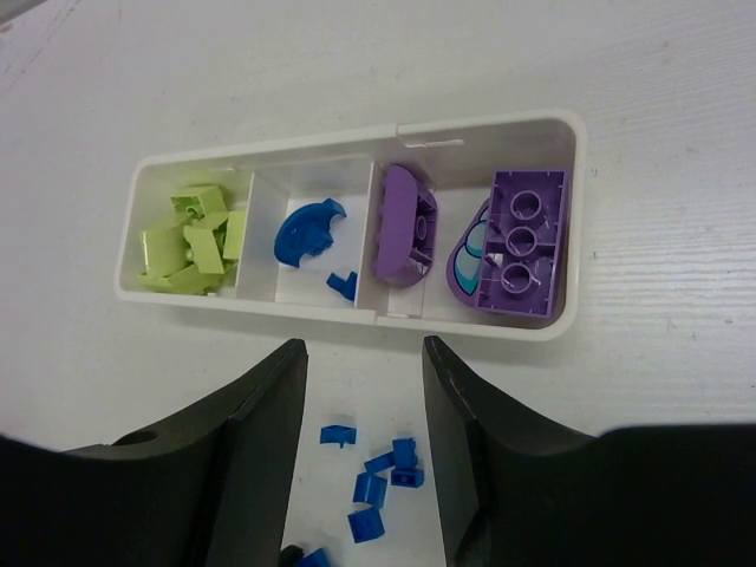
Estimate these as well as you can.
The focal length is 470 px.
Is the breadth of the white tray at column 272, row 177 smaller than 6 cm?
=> No.
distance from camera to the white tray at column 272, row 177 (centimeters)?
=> 30.1
